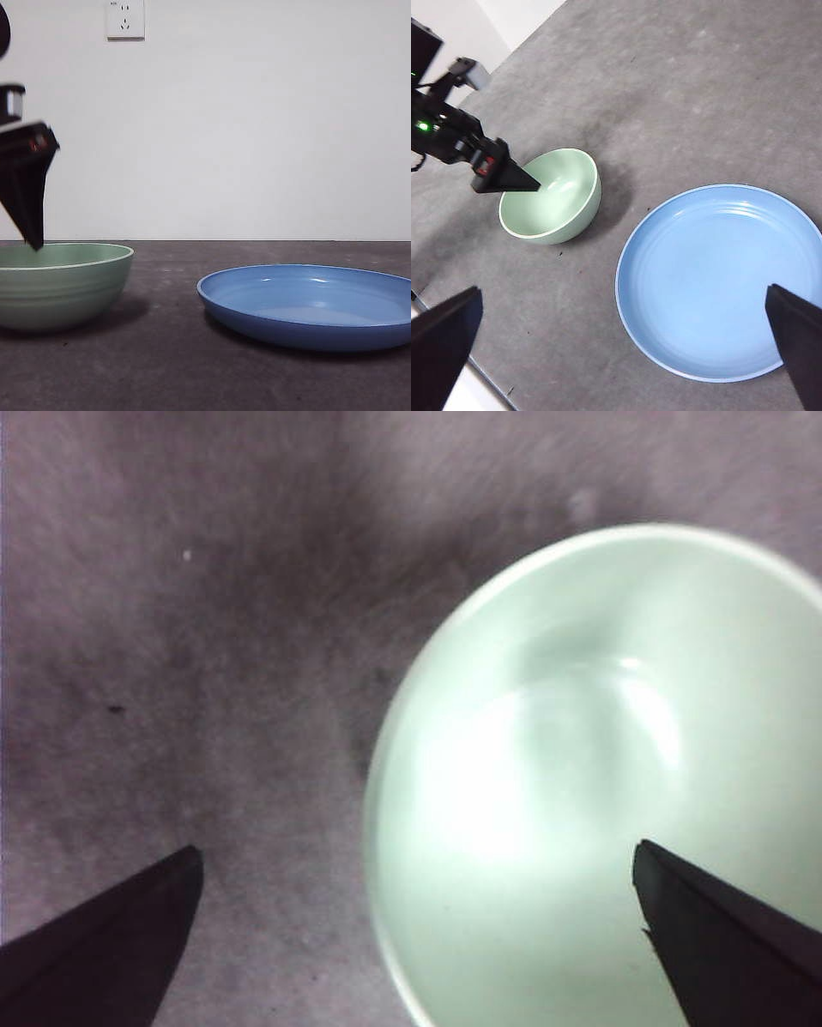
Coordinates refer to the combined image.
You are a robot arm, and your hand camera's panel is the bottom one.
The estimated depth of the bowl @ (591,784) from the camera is 18.3 centimetres.
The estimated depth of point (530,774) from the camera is 18.0 centimetres.
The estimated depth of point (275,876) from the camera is 17.3 centimetres.
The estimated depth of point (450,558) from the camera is 18.2 centimetres.
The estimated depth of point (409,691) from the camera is 12.5 centimetres.
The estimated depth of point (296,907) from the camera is 17.4 centimetres.
